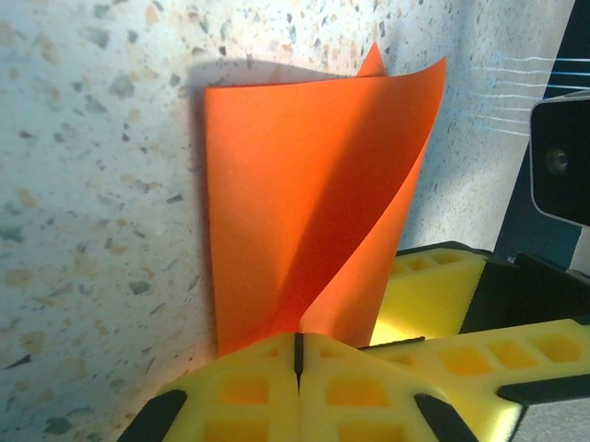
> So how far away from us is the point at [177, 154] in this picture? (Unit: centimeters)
6.5
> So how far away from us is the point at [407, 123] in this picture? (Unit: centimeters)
11.5
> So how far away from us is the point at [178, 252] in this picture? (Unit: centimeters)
7.2
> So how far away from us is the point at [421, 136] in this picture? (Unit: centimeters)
11.9
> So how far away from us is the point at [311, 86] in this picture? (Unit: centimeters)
8.5
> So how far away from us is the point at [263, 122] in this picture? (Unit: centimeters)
7.5
